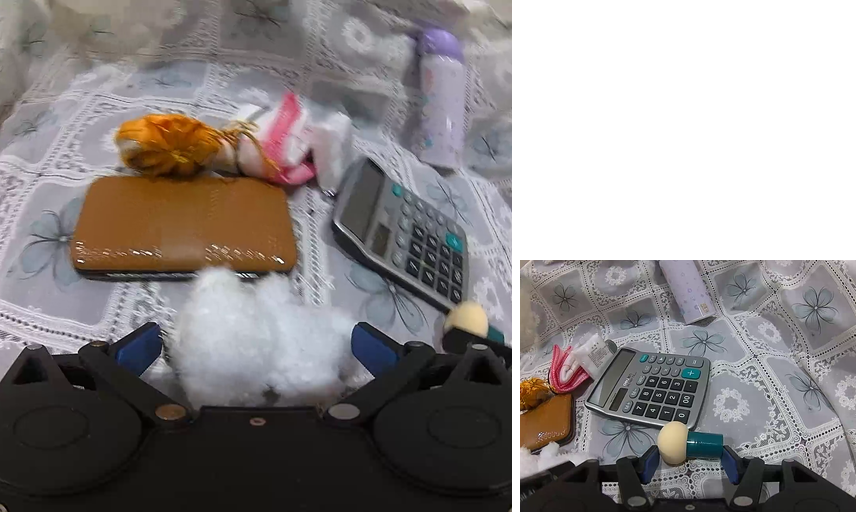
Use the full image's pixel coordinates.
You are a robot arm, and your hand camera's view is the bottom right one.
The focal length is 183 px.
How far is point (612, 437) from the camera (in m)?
0.19
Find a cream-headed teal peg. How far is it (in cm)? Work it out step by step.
Location: (690, 443)
Opposite edges: (656, 442), (722, 442)
Span in pixels = 722 − 656 = 66 px
Real span ≈ 5.1 cm
Depth = focal length × real span / span in pixels = 183 × 5.1 / 66 = 14.1 cm
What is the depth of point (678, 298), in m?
0.29
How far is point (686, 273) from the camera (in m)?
0.26
